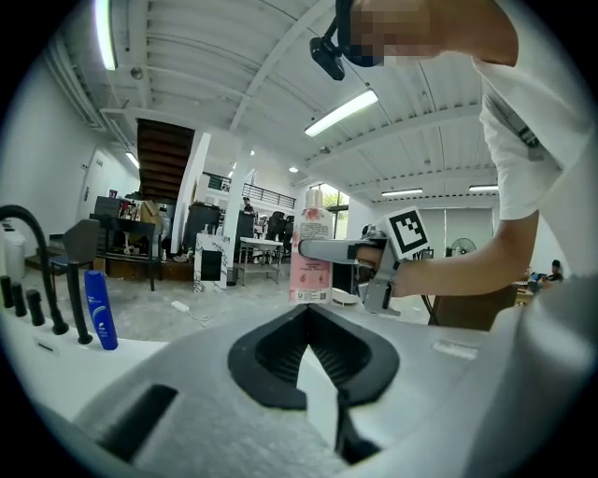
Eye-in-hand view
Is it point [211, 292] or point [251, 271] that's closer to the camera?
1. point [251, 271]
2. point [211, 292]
2.
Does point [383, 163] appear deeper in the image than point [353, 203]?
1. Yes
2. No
2.
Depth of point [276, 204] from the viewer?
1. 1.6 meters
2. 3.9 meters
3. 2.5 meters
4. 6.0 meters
4.
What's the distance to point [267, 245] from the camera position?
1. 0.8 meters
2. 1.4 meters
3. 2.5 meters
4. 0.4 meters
3.
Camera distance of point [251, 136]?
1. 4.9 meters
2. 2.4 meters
2.
